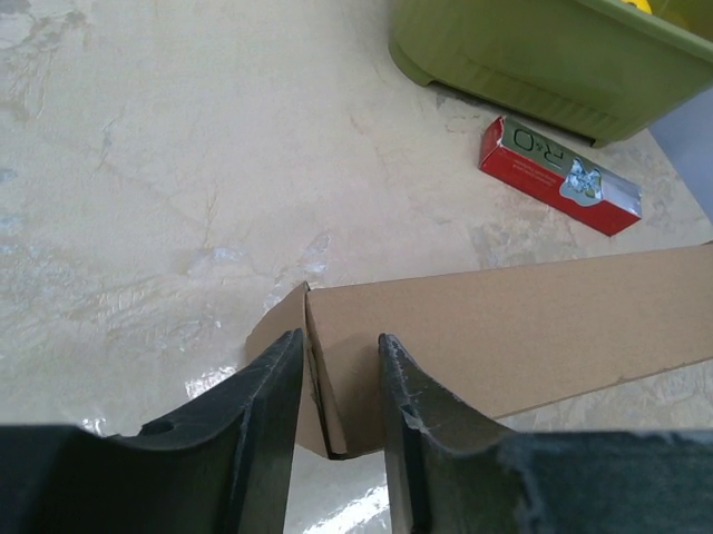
the point at column 525, row 255 or the point at column 237, row 258 nearer to camera
Answer:
the point at column 237, row 258
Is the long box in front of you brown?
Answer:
Yes, it is brown.
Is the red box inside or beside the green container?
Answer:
Beside
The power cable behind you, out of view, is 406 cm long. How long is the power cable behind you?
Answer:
The power cable is 406 cm long.
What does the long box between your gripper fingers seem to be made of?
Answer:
Brown cardboard
If I'm looking through this camera, how far away is the point at column 194, row 43? Roughly is fine. Write numbers in words.
Answer:
four hundred seven millimetres
Ranking the point at column 306, row 485 and the small red carton at column 557, row 179 by distance from the camera, which comes out farther?
Answer:
the small red carton at column 557, row 179
